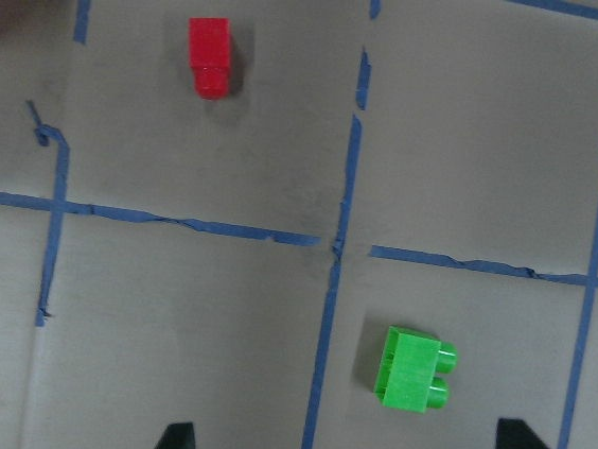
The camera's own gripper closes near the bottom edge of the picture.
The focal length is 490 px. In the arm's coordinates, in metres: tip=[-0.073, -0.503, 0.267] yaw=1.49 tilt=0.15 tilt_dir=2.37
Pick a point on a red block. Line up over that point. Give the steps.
Red block: pixel (209, 32)
Where the gripper would land: (292, 322)
Error right in the picture ≈ -0.062 m
Error up in the picture ≈ 0.233 m
Picture right, in the arm's axes = (cos(yaw), sin(yaw)) = (cos(1.49), sin(1.49)) = (0.081, 0.997)
Picture up, in the arm's axes = (-sin(yaw), cos(yaw)) = (-0.997, 0.081)
Move = error right × picture right + error up × picture up = -0.062 × (0.081, 0.997) + 0.233 × (-0.997, 0.081) = (-0.237, -0.043) m
Goal = tip + move = (-0.073, -0.503) + (-0.237, -0.043) = (-0.310, -0.546) m
Distance to move = √((-0.237)² + (-0.043)²) = 0.241 m
Already lined up (within 0.02 m)? 0.241 ≥ 0.02, so no
